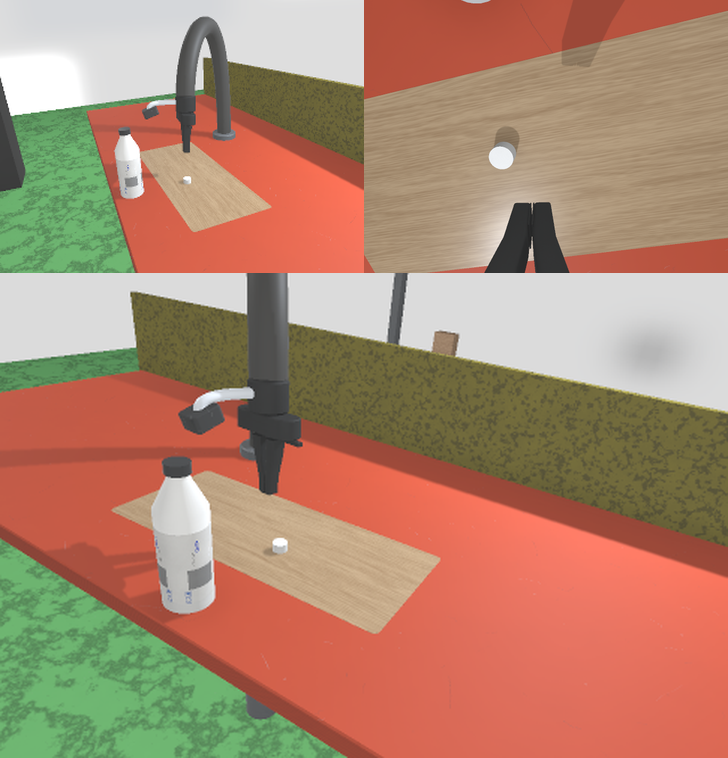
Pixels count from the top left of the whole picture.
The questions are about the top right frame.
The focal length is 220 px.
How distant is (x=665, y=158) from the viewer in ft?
0.65

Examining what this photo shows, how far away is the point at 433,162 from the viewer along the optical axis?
0.710 ft

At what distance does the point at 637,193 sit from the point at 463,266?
0.22 metres

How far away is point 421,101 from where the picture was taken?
0.20m

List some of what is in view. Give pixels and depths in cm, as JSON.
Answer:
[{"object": "cap", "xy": [502, 155], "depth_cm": 19.4}]

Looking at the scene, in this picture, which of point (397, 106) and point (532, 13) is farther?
point (397, 106)

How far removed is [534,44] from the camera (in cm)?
17.6

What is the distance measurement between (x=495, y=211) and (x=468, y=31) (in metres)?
0.17

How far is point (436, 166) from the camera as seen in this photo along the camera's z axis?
217 millimetres

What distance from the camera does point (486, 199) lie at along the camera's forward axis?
22.5 centimetres

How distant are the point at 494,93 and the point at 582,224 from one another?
15.9cm

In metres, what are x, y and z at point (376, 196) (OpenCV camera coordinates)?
(-0.183, 0.065, 0.234)

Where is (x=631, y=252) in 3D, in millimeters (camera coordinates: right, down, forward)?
(92, 125, 234)

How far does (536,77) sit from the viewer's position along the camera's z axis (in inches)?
7.24

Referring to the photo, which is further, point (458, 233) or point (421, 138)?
point (458, 233)

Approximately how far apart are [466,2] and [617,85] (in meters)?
0.14

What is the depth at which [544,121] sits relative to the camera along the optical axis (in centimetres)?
19.5

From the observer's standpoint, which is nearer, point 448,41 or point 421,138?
point 448,41
